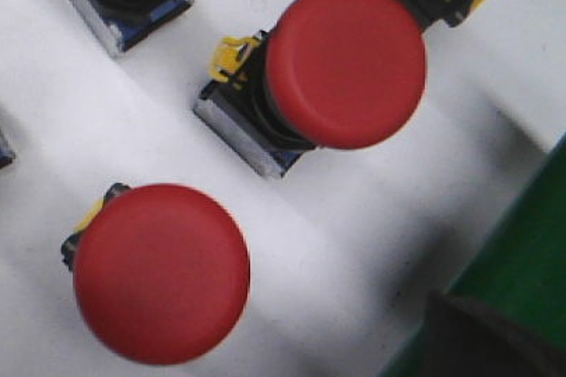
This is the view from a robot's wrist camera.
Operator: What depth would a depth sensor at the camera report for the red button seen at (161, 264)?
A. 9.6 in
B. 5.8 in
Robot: B.
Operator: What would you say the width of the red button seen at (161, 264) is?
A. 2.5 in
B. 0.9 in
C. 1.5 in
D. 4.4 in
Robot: C.
